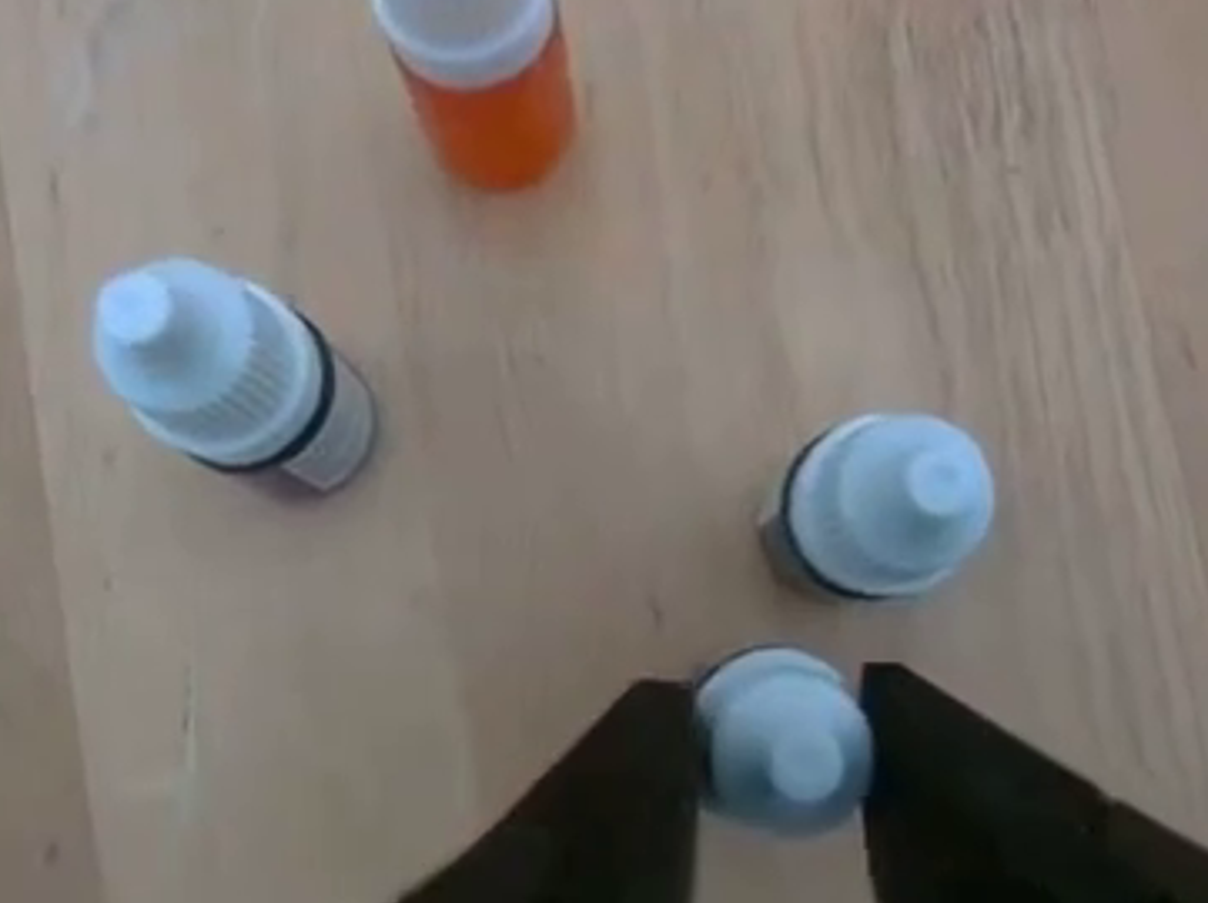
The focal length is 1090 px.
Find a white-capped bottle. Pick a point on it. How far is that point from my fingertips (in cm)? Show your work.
Where the fingertips would meet: at (777, 705), depth ≈ 10.9 cm
White-capped bottle: at (239, 386), depth ≈ 9.5 cm
Forward = object depth - fingertip depth = 9.5 - 10.9 = -1.4 cm
Right of the fingertips ≈ -4.9 cm
Down from the fingertips ≈ -3.0 cm
Total distance = sqrt(forward^2 + right^2 + down^2) = sqrt((-1.4)^2 + (-4.9)^2 + (-3.0)^2) = 5.9 cm
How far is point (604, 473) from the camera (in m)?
0.132
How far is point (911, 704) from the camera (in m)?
0.094
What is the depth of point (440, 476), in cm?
13.2
